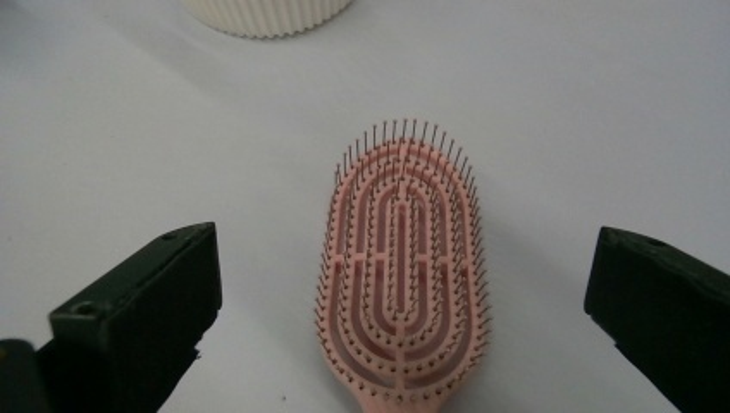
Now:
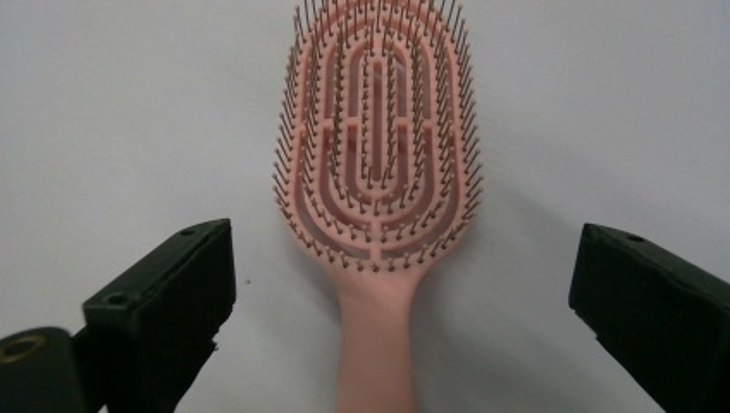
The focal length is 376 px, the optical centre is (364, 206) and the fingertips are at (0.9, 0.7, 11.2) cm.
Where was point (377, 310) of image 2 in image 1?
out of view
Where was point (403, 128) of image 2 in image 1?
[423, 264]
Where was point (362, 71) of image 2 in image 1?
[389, 212]
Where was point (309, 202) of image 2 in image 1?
[342, 329]
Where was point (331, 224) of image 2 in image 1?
[361, 353]
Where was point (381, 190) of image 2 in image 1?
[404, 321]
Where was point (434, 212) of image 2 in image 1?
[450, 344]
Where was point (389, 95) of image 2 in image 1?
[412, 234]
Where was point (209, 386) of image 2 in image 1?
out of view
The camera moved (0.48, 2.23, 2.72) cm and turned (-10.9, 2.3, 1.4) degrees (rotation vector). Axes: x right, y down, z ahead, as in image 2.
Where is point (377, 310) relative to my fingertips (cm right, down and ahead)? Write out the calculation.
Match in image 1: out of view, so can't triangulate
Depth by eye ≈ 11.1 cm
Right of the camera = (x − centre x) × depth / focal length = (377 − 364) × 11.1 / 376 = 0.4 cm
Down from the camera = (y − centre y) × depth / focal length = (310 − 206) × 11.1 / 376 = 3.1 cm
From the fingertips = (right, down, depth) − fingertips = (0.4, 3.1, 11.1) − (0.9, 0.7, 11.2) = (-0.5, 2.4, -0.1) cm
Would the fingertips close on that exact spot? no
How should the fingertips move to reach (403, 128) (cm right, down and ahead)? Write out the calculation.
Match in image 1: (423, 264)
Lens distortion: small
With the camera's turn undone = (423, 264) rotated by (10.9, -2.3, -1.4) degrees = (408, 191)
Disparity in y = 191 − 128 = 63 px
Pixels from centre = 191 − 206 = -15 px
Depth = (focal length × move down − pixels from centre × move ahead) / disparity = (376 × 2.23 − (-15) × 2.72) / 63 = (838.48 − (-40.8)) / 63 = 879.28 / 63 = 14.0 cm
Right of the camera = (x − centre x) × depth / focal length = (403 − 364) × 14.0 / 376 = 1.5 cm
Down from the camera = (y − centre y) × depth / focal length = (128 − 206) × 14.0 / 376 = -2.9 cm
From the fingertips = (right, down, depth) − fingertips = (1.5, -2.9, 14.0) − (0.9, 0.7, 11.2) = (0.6, -3.6, 2.8) cm
Would the fingertips close on that exact spot? no
